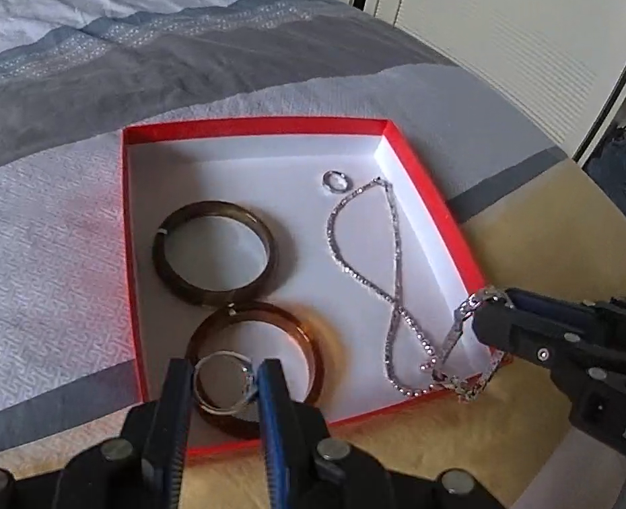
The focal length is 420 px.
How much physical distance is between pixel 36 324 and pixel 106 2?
53.3cm

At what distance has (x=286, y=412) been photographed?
90 mm

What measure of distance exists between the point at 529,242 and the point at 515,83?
3.101 ft

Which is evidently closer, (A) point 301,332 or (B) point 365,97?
(A) point 301,332

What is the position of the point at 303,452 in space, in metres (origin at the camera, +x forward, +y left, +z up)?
(0.079, 0.001, -0.041)

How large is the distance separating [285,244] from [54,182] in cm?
17.0

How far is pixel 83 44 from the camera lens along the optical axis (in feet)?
1.24

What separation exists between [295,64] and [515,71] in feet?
3.01

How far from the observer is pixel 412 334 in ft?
0.84

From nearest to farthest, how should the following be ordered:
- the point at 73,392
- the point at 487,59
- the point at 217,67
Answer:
the point at 73,392, the point at 217,67, the point at 487,59

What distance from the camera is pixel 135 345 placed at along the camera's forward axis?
17.0 cm

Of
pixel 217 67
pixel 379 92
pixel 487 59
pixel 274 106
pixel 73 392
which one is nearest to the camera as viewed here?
pixel 73 392

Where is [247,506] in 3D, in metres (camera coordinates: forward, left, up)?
(0.166, 0.025, -0.117)

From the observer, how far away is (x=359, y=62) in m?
0.46

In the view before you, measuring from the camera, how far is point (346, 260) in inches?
10.82

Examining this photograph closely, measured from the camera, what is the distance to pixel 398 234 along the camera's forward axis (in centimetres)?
30.0

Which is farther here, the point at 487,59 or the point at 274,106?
the point at 487,59

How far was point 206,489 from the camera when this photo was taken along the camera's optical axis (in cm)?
16.5

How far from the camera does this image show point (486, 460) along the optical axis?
21.0 centimetres

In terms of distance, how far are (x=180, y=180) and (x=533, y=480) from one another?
31.0 centimetres

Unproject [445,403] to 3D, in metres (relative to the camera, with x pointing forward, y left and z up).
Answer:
(0.226, -0.082, -0.086)

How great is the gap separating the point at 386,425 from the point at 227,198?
178 mm

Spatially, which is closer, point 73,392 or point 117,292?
point 73,392
